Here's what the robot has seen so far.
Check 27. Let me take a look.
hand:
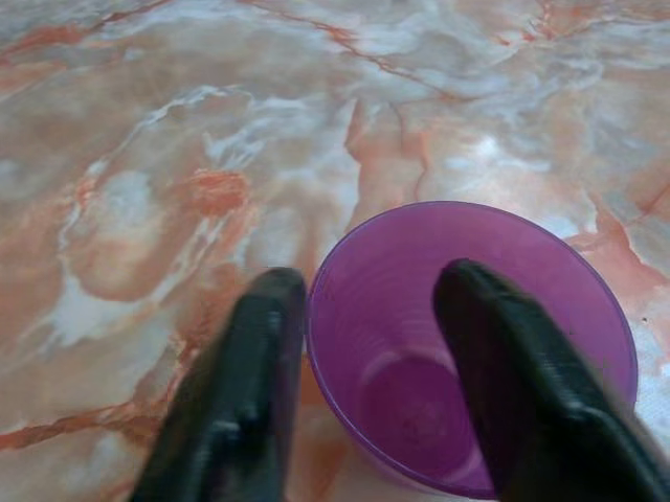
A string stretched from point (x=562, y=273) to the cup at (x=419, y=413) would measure 7.8 cm.
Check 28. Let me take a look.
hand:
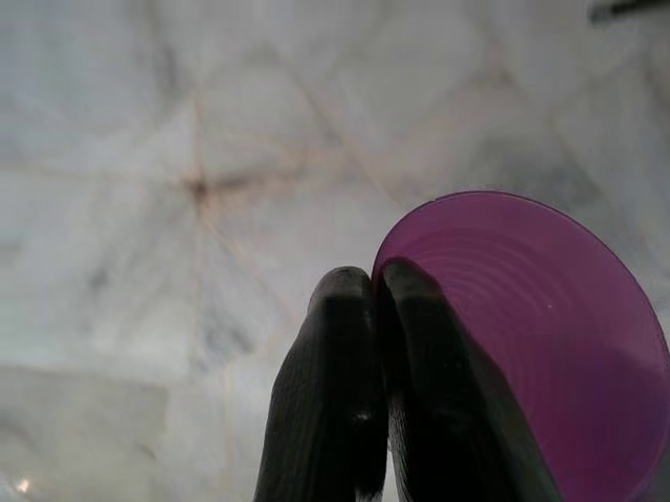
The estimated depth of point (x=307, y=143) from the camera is 64.2 cm.
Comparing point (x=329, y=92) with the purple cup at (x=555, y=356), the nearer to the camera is the purple cup at (x=555, y=356).
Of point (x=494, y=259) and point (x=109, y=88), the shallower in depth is point (x=494, y=259).
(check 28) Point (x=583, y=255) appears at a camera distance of 12.1 cm.
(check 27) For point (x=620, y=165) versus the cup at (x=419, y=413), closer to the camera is the cup at (x=419, y=413).
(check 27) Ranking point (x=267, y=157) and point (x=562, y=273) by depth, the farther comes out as point (x=267, y=157).
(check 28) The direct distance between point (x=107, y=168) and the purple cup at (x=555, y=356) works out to 77.3 cm.
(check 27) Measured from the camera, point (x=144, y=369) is 17.2 cm away.
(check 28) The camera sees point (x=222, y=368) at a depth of 63.5 cm.
